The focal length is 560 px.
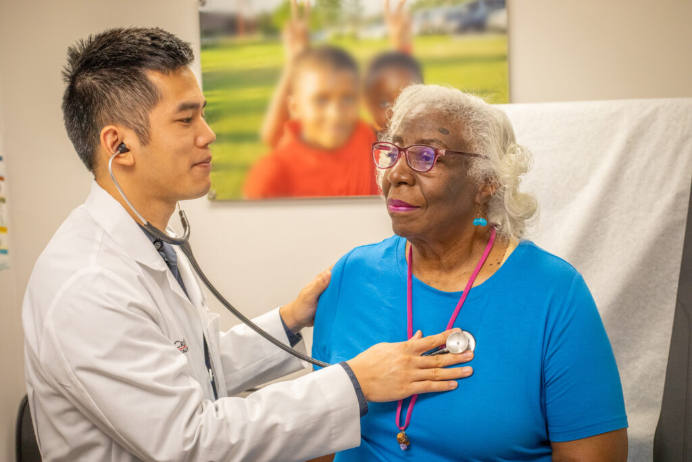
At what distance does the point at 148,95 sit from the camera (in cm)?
114

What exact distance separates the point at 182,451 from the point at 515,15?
1.80m

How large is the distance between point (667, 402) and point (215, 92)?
1.80m

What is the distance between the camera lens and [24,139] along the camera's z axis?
7.41 ft

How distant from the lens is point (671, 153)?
161cm

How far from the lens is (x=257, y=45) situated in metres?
2.16

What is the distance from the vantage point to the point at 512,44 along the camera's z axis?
6.65ft

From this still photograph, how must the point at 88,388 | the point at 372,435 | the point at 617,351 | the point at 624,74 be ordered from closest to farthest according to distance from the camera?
the point at 88,388 → the point at 372,435 → the point at 617,351 → the point at 624,74

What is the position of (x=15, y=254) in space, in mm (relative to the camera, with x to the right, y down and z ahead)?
(-1344, 96, 2277)

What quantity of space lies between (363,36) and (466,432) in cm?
154

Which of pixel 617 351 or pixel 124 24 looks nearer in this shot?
pixel 617 351

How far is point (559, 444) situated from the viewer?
1008 mm

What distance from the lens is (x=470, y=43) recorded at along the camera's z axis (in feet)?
6.64

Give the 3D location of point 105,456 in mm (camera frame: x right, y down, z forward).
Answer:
(-453, 425, 1056)

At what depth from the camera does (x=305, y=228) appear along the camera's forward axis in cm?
221

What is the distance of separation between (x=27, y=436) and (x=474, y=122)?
6.46 ft

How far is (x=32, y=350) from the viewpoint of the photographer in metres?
1.05

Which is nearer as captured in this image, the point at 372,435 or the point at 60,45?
the point at 372,435

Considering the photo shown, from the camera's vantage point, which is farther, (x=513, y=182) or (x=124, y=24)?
(x=124, y=24)

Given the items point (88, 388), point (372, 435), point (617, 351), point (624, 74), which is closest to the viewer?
point (88, 388)

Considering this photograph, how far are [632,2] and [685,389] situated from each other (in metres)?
1.37

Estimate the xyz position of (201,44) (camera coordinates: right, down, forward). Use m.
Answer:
(-0.56, -0.72, 2.17)

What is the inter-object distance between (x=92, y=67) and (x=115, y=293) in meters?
0.48
